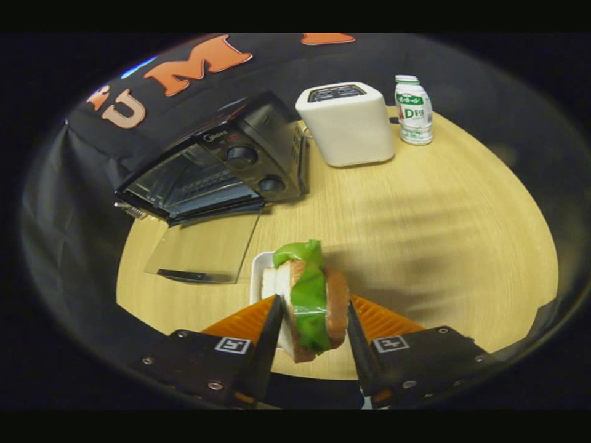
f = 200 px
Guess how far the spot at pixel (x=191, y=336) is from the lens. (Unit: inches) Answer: around 3 inches
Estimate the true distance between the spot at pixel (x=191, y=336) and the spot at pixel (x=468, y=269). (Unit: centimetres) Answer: around 27 centimetres
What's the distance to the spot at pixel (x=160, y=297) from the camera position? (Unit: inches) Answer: around 15 inches
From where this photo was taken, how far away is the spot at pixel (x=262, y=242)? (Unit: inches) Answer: around 12 inches
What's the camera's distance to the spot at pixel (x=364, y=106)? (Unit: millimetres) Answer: around 204 millimetres
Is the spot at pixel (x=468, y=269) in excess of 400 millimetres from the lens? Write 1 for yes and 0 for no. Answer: 0
